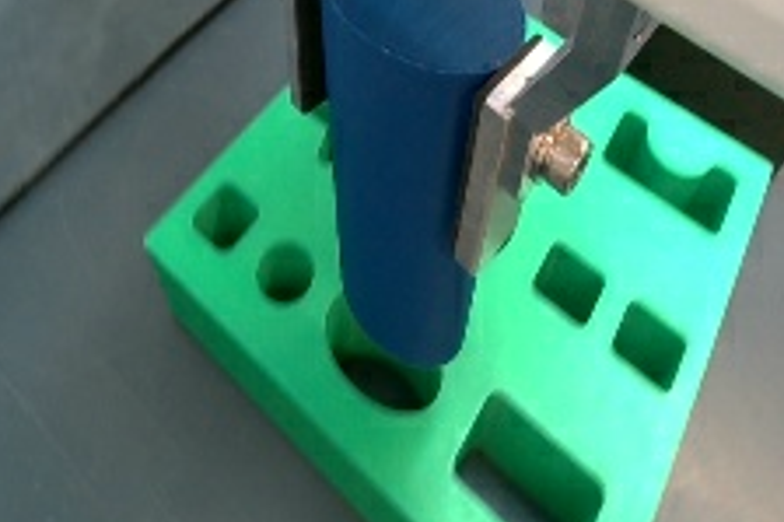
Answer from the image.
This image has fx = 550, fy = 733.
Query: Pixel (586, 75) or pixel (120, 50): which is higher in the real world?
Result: It's pixel (586, 75).
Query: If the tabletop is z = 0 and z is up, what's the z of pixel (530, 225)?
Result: It's 50 millimetres up.
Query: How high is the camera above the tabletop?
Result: It's 262 millimetres up.
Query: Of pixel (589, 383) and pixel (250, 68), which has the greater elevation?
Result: Pixel (589, 383) is higher.
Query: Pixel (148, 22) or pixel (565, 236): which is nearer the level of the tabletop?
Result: Pixel (148, 22) is lower.
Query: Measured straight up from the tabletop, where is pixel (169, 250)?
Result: It's 50 millimetres up.
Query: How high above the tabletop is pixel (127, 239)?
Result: It's 0 millimetres up.
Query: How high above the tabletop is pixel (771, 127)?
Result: Its height is 27 millimetres.
